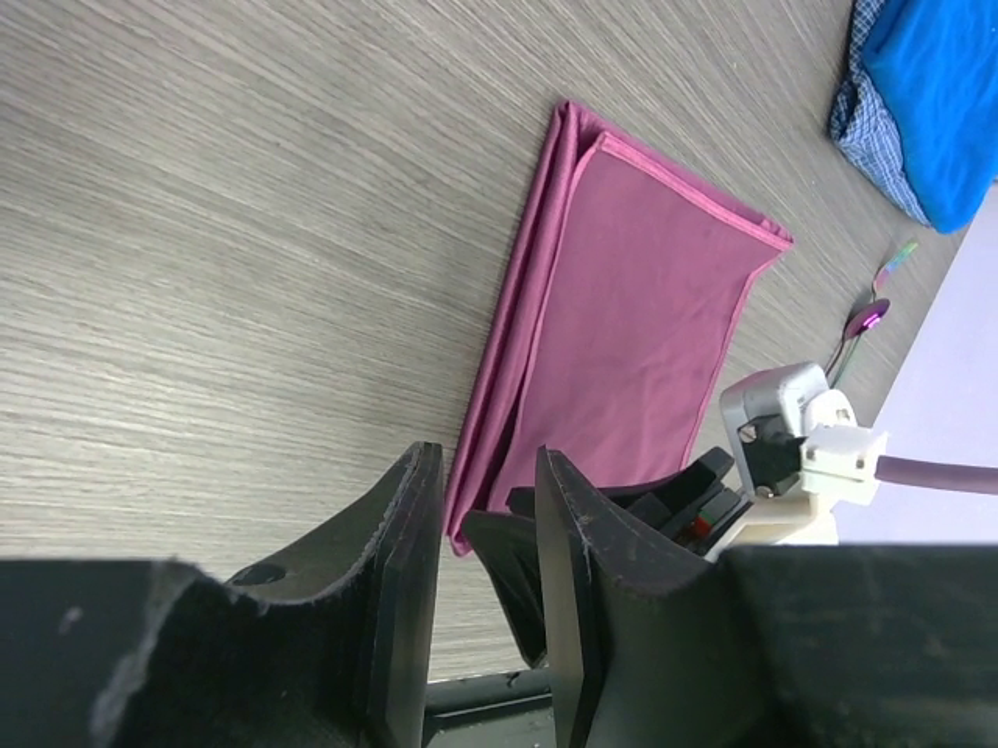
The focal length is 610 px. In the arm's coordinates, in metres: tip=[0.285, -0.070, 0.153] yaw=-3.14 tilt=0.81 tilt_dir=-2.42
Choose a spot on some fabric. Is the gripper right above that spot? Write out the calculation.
Fabric: pixel (635, 264)
Going straight down, the gripper lands at: (275, 320)
Error right in the picture: about 0.224 m
Error up in the picture: about -0.004 m
Picture right, in the arm's axes = (cos(yaw), sin(yaw)) = (cos(-3.14), sin(-3.14)) = (-1.000, -0.002)
Picture up, in the arm's axes = (-sin(yaw), cos(yaw)) = (0.002, -1.000)
Move = error right * picture right + error up * picture up = 0.224 * (-1.000, -0.002) + (-0.004) * (0.002, -1.000) = (-0.224, 0.004) m
New position = tip + move = (0.285, -0.070) + (-0.224, 0.004) = (0.061, -0.066) m
Length of the move = sqrt((-0.224)^2 + 0.004^2) = 0.224 m
Lined up (within 0.02 m)? 0.224 >= 0.02, so no
